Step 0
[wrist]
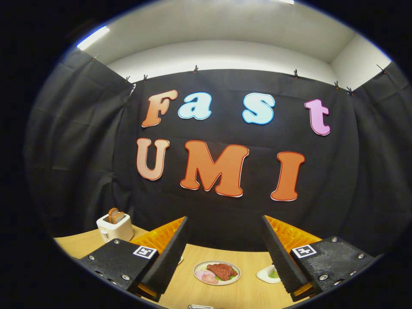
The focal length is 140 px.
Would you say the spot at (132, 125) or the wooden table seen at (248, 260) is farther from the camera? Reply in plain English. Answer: Between the spot at (132, 125) and the wooden table seen at (248, 260), the more distant from the lens is the spot at (132, 125).
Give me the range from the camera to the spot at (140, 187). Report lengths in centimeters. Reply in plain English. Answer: The spot at (140, 187) lies at roughly 89.9 centimetres from the camera.
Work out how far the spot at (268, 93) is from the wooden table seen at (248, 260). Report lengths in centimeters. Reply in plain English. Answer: In the real scene, the spot at (268, 93) and the wooden table seen at (248, 260) are separated by 109.8 centimetres, point to point.
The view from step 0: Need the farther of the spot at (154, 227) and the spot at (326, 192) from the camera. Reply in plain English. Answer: Of the spot at (154, 227) and the spot at (326, 192), the more distant from the viewpoint is the spot at (154, 227).
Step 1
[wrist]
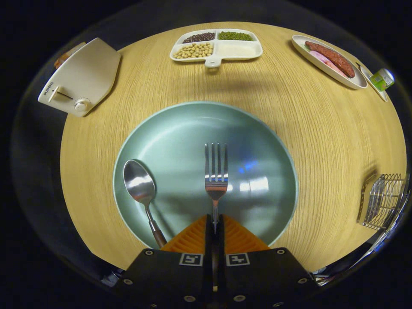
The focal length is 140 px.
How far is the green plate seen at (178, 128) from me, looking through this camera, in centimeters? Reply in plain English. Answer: Along the camera's viewing axis, the green plate seen at (178, 128) is 15.8 centimetres out.
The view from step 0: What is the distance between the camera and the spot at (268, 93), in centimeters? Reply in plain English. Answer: The estimated depth of the spot at (268, 93) from the camera is 73.2 centimetres.
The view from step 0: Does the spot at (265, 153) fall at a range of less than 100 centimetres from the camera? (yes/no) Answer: Yes.
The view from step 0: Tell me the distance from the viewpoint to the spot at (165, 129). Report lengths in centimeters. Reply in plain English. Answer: The spot at (165, 129) lies at roughly 87.9 centimetres from the camera.
